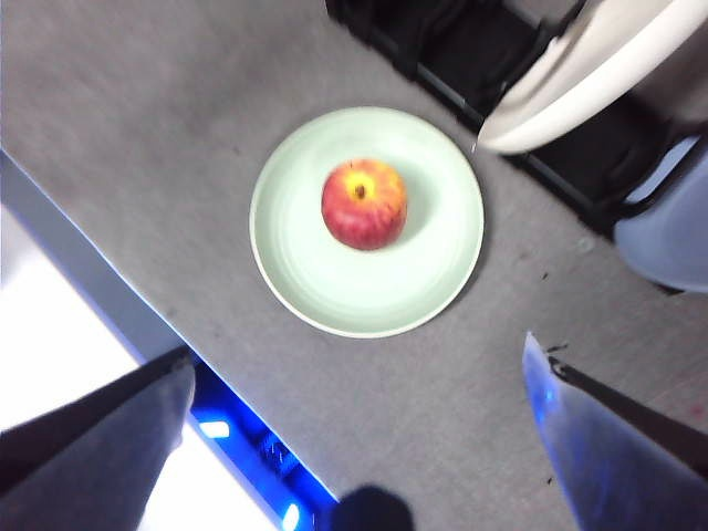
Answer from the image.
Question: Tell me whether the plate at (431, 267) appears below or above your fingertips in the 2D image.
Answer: Above.

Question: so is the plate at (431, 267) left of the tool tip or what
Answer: Nope.

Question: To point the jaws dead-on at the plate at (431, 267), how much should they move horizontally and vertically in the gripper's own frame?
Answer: Right: 0.061 metres, then down: 0.087 metres.

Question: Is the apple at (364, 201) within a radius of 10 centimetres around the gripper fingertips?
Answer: Nope.

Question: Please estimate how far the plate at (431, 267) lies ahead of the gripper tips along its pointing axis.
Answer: Roughly 0.287 metres.

